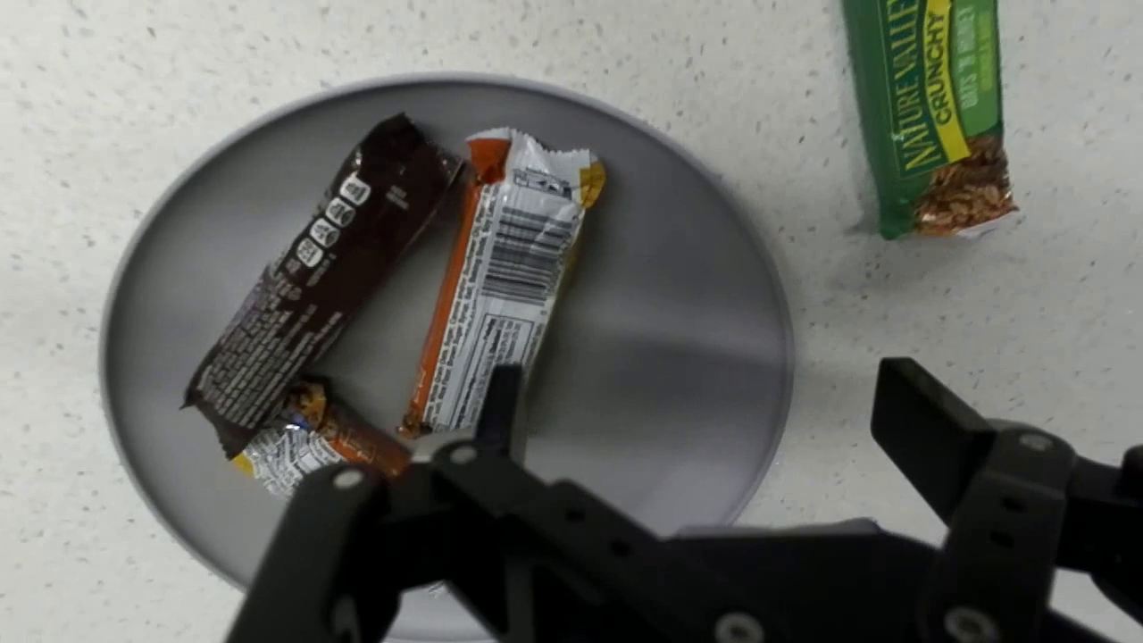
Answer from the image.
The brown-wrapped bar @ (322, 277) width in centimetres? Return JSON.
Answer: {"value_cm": 2.9}
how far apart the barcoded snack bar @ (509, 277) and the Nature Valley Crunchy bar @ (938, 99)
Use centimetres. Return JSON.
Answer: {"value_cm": 15.4}
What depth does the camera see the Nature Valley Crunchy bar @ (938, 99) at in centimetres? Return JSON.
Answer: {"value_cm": 21.6}
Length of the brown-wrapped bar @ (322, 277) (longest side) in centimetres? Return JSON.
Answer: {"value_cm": 12.6}
